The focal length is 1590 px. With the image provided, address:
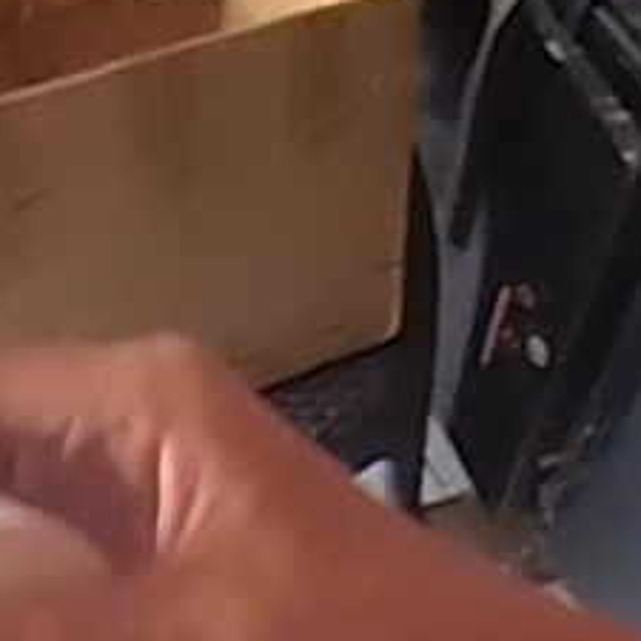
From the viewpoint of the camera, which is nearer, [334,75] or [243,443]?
[243,443]

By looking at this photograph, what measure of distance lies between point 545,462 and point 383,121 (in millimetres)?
405

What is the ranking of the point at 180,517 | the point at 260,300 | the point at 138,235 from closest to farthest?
the point at 180,517 → the point at 138,235 → the point at 260,300

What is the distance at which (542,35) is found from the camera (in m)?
1.11

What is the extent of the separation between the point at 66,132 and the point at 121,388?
2.416ft

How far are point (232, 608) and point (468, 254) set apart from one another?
3.581ft

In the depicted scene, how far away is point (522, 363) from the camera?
129.6cm

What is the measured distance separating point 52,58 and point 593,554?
634 millimetres

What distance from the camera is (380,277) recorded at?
1234 mm

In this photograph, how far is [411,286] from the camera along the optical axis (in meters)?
1.28

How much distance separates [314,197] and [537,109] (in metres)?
0.17

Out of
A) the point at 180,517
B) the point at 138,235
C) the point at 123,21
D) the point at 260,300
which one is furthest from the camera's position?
the point at 123,21

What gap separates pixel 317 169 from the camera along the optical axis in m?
1.11

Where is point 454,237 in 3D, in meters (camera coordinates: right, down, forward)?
(0.113, -0.070, 1.354)

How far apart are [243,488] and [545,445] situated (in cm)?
109.6

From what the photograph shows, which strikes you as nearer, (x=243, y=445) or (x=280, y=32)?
(x=243, y=445)

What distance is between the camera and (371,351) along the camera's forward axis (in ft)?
4.22

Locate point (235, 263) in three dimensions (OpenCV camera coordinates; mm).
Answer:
(-61, -41, 1140)

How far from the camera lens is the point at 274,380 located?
49.59 inches

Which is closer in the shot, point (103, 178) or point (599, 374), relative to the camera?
point (103, 178)

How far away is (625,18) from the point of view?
42.48 inches

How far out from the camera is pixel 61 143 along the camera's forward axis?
99.7cm

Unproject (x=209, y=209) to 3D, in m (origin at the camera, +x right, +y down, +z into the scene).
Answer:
(-0.077, -0.077, 1.094)
